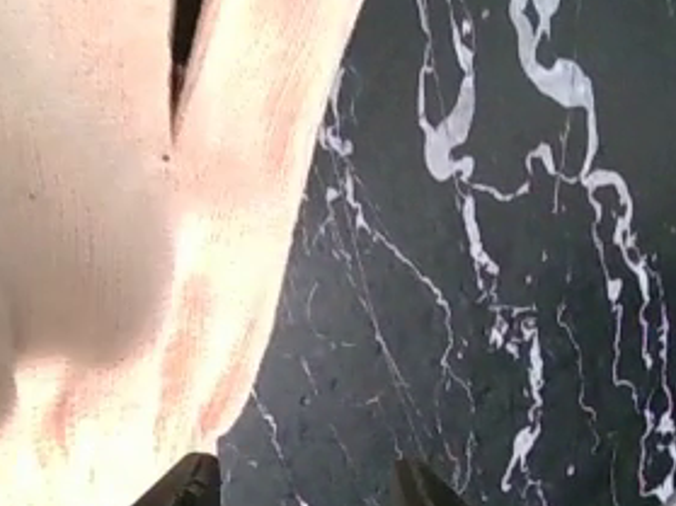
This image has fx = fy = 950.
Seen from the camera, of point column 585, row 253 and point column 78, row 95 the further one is point column 585, row 253.
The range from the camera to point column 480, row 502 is 278 mm.
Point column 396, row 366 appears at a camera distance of 244 mm.
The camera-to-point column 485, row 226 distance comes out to 256 mm.
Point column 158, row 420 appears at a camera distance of 179 mm.
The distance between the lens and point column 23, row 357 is 156 mm.
